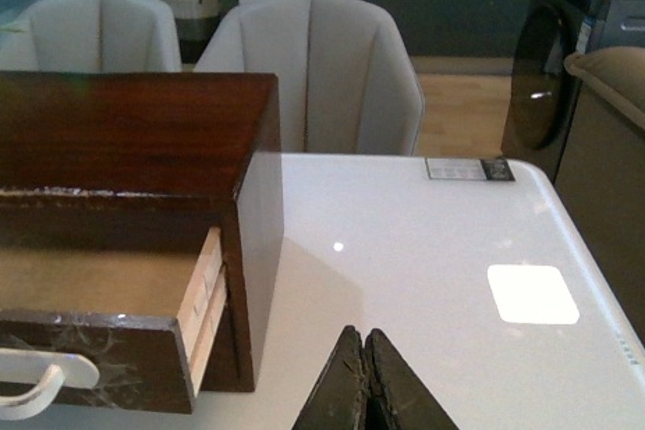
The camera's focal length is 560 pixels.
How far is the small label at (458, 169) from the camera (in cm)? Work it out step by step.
Physical size ≈ 13.3 cm
Opposite edges: (426, 169), (509, 169)
Size in pixels = 509 − 426 = 83 px
Distance = focal length × physical size ÷ size in pixels = 560 × 13.3 ÷ 83 = 89.7 cm
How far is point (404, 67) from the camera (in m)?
1.094
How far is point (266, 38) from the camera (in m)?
1.089
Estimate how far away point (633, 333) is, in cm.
59.8
